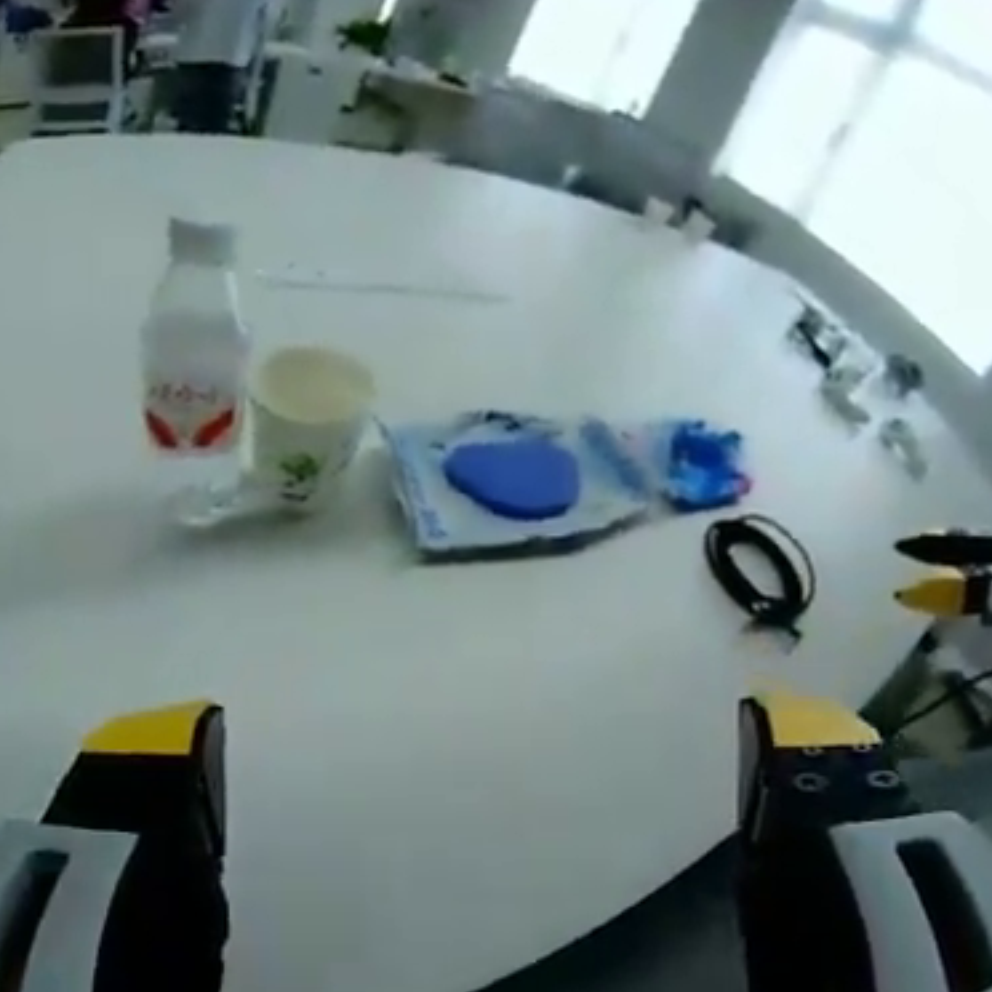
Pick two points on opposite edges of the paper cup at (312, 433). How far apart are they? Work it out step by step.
Real span ≈ 9.4 cm
Opposite edges: (312, 348), (312, 508)
Span in the image = 508 - 348 = 160 px
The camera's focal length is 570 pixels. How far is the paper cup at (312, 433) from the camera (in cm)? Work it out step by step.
Distance = focal length * real span / span in the image = 570 * 9.4 / 160 = 33.5 cm
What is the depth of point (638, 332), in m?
0.73
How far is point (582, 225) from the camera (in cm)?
106.8
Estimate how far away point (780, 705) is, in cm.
9.8
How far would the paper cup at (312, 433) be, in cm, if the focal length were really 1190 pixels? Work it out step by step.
Distance = focal length * real span / span in the image = 1190 * 9.4 / 160 = 69.9 cm
